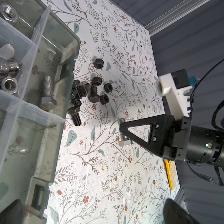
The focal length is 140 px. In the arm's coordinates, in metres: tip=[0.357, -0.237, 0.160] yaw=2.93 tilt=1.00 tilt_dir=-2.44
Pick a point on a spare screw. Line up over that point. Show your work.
Spare screw: at (47, 93)
Spot straight below the gripper: (18, 188)
Gap right in the picture ≈ 0.019 m
Gap up in the picture ≈ 0.131 m
Picture right, in the arm's axes = (cos(yaw), sin(yaw)) = (cos(2.93), sin(2.93)) = (-0.978, 0.210)
Picture up, in the arm's axes = (-sin(yaw), cos(yaw)) = (-0.210, -0.978)
Move = gap right · picture right + gap up · picture up = 0.019 · (-0.978, 0.210) + 0.131 · (-0.210, -0.978) = (-0.046, -0.124) m
New position = tip + move = (0.357, -0.237) + (-0.046, -0.124) = (0.311, -0.361) m
Length of the move = √((-0.046)² + (-0.124)²) = 0.132 m
Lined up to begin with (within 0.02 m)? 0.132 ≥ 0.02, so no
